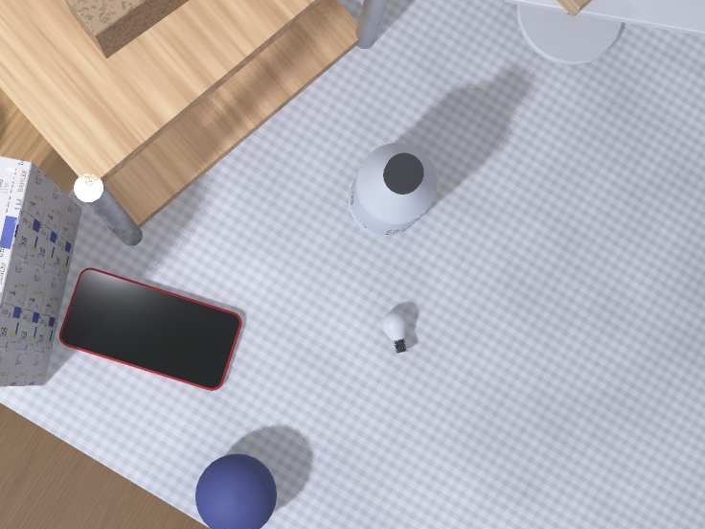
Q1. Tell me how far into the scene the surface at (192, 266) sits, measured from the camera. Report lengths in cm.
A1. 94.2cm

Q2. closer to camera: the box @ (15, 268) or the ball @ (236, 495)?
A2. the box

Q3. How far away does the bulb @ (396, 330) sit from the point where this was shot? Report lengths in cm.
A3. 92.9cm

